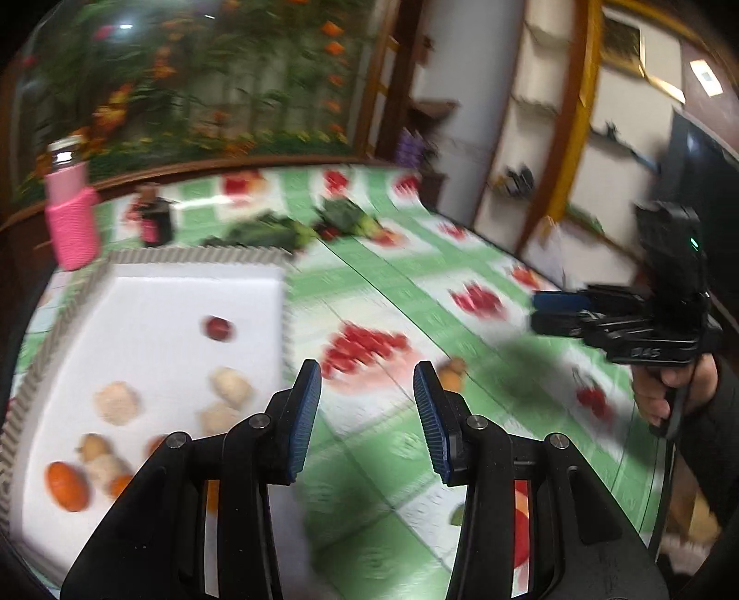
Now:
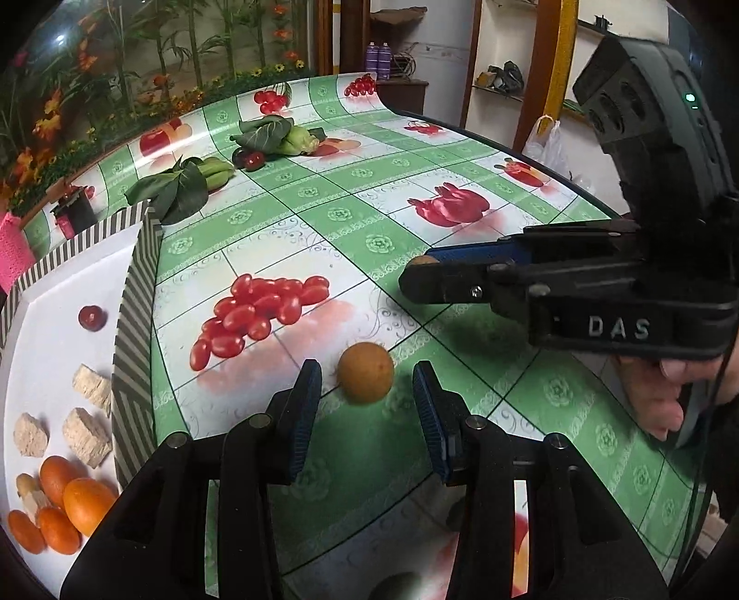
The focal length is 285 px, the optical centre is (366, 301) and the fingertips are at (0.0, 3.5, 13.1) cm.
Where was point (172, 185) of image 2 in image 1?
[274, 236]
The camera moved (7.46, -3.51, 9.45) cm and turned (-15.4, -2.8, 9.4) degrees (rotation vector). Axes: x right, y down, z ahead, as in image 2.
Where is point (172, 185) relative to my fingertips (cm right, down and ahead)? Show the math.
In image 1: (274, 236)
Lens distortion: too large to triangulate
Depth by eye ~ 21.7 cm
Right of the camera ~ -19.3 cm
Down from the camera ~ -11.5 cm
Offset = (right, down, depth) - fingertips = (-19.3, -11.5, 21.7) - (0.0, 3.5, 13.1) = (-19.3, -15.0, 8.6) cm
Would closing now pinch that exact spot? no
